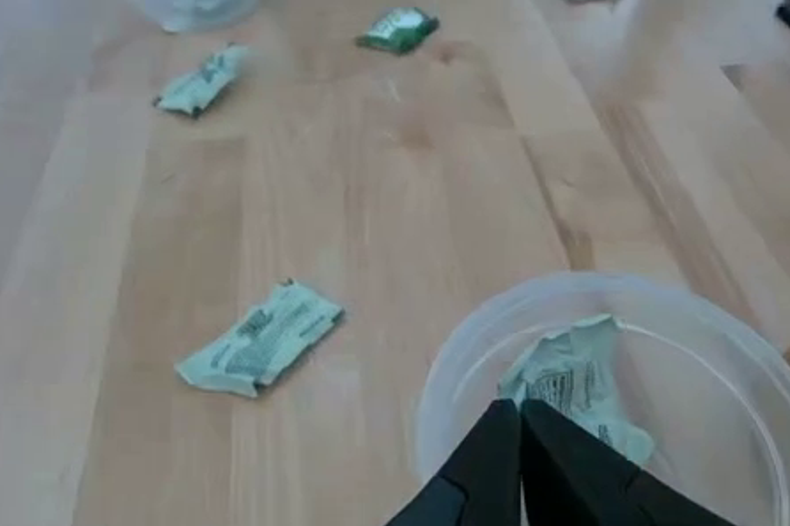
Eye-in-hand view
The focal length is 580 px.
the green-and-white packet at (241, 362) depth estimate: 8.3 inches.
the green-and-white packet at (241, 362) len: 2.1 inches.
